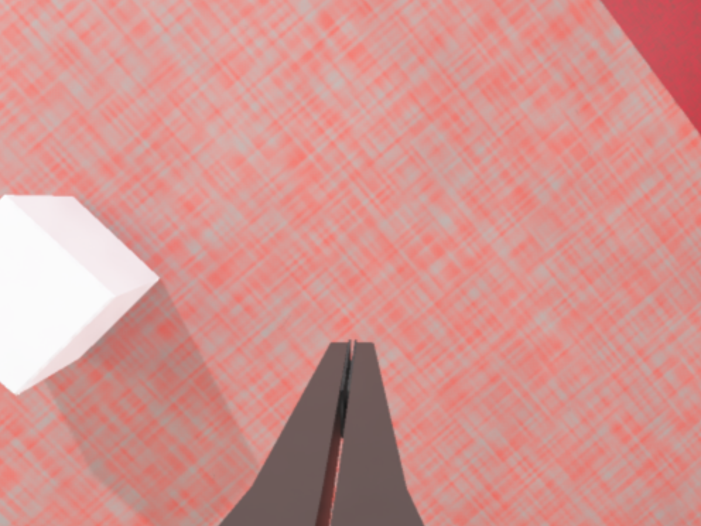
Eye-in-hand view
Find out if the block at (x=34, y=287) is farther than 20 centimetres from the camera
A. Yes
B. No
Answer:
A
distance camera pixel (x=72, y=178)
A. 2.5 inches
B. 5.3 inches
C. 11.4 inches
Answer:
C
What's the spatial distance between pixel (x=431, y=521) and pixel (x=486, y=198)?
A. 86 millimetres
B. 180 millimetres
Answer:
B
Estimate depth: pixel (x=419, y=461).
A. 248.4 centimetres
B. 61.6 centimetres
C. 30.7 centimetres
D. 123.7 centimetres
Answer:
C
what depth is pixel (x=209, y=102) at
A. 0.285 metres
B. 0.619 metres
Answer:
A
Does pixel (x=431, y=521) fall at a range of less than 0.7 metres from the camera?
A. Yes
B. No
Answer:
A
